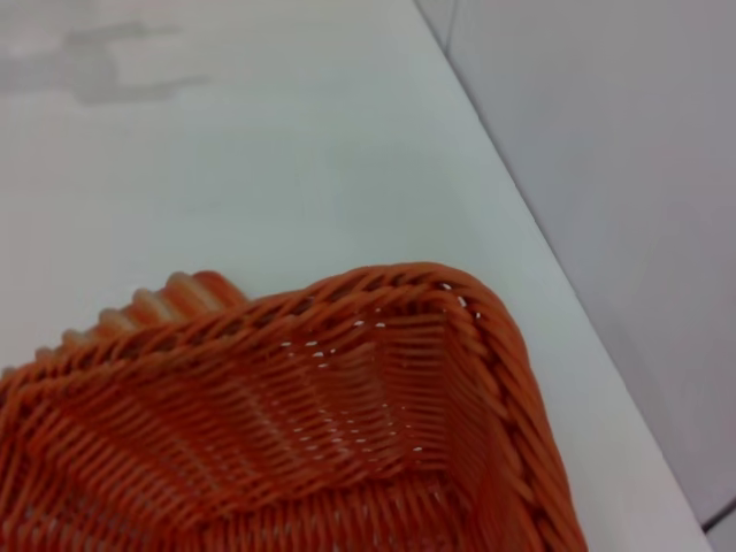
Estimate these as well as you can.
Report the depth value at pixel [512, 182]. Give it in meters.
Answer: Close to 0.466 m.
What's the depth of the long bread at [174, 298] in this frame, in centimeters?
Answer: The depth is 33.9 cm.
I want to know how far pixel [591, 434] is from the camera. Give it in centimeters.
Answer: 35.4 cm, roughly.
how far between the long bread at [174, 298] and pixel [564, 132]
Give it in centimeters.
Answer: Approximately 22.9 cm.
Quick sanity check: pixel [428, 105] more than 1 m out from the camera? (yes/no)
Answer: no
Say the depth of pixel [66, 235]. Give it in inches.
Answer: Looks like 15.6 in.
